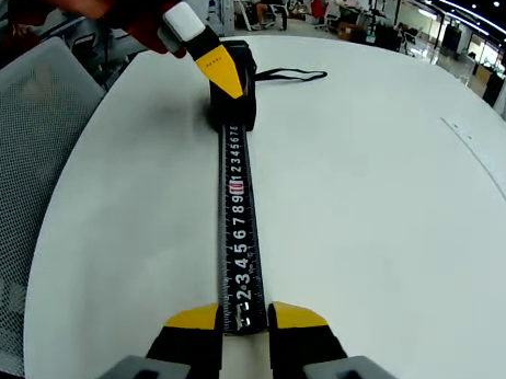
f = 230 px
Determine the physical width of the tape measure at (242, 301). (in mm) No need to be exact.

~24mm

